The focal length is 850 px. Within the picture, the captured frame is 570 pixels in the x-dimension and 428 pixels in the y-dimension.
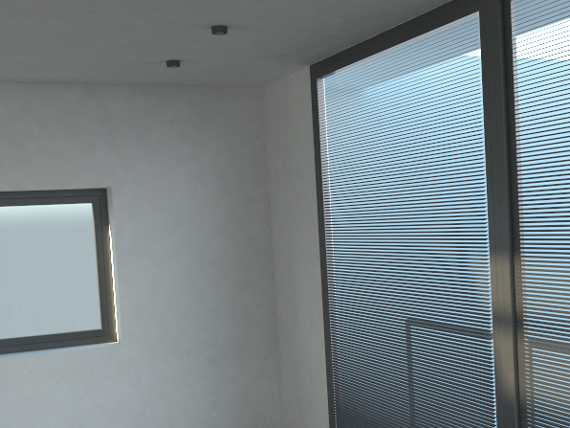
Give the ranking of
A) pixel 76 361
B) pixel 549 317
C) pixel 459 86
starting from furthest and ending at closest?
pixel 76 361 → pixel 459 86 → pixel 549 317

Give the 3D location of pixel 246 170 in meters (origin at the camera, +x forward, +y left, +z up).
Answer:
(6.36, 0.28, 0.32)

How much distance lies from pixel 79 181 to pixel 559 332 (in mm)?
3636

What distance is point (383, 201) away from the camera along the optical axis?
15.6 ft

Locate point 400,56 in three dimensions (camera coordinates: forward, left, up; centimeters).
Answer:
(449, -61, 82)

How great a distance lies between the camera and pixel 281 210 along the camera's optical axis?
617 cm

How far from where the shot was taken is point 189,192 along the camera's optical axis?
6.20m

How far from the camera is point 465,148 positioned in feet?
13.0

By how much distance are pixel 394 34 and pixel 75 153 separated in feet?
8.15

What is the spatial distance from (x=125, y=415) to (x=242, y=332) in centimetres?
102

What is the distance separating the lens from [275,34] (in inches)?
183

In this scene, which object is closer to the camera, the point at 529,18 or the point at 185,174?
the point at 529,18

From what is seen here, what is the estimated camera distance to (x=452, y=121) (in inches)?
161

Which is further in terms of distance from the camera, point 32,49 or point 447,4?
point 32,49

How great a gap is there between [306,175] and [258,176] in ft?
2.48

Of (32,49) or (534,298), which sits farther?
(32,49)

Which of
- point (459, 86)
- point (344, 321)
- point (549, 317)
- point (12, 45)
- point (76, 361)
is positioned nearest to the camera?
point (549, 317)

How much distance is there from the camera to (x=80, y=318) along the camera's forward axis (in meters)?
6.10

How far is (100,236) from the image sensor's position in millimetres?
6154

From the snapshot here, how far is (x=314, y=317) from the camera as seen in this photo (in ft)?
18.8

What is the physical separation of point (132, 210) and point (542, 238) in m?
3.35

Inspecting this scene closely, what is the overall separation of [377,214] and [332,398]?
1400 mm

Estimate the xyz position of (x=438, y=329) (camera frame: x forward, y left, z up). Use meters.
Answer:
(4.24, -0.78, -0.59)
